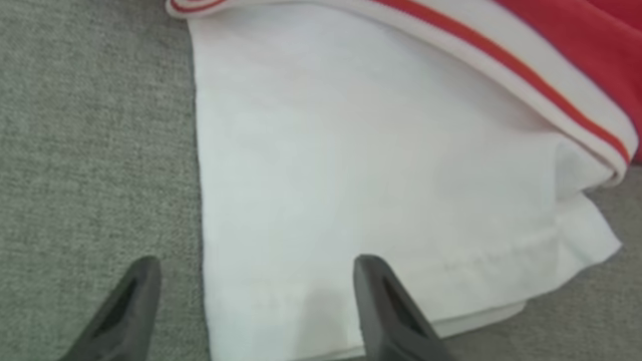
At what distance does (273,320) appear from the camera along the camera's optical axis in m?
0.108

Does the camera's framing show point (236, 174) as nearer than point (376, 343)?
No

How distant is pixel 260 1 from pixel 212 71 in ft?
0.090

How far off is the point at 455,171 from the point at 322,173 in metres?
0.038

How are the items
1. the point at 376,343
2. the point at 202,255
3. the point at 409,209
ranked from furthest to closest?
the point at 409,209 → the point at 202,255 → the point at 376,343

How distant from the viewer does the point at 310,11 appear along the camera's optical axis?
0.148 metres

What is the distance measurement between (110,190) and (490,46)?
112 mm

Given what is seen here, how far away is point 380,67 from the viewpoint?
0.487 ft

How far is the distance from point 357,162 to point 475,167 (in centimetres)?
3.4

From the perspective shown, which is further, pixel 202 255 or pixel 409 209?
pixel 409 209

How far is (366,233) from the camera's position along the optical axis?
125mm

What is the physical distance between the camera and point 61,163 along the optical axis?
9.9 cm

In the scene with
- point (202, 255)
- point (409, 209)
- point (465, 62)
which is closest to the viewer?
point (202, 255)

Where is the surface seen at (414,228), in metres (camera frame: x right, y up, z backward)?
(0.023, -0.013, -0.130)

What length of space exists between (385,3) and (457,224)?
0.065 meters

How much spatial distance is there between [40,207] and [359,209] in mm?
75

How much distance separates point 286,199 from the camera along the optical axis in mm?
121

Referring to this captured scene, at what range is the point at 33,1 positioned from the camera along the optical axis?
0.117 meters

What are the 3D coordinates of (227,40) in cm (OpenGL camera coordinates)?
(-2.6, 3.9, -13.5)

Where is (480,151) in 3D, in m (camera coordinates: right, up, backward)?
(0.044, 0.008, -0.146)

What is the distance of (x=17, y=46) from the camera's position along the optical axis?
10.9 centimetres

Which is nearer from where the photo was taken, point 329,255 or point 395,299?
point 395,299

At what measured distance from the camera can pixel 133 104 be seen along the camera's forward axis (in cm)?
11.4
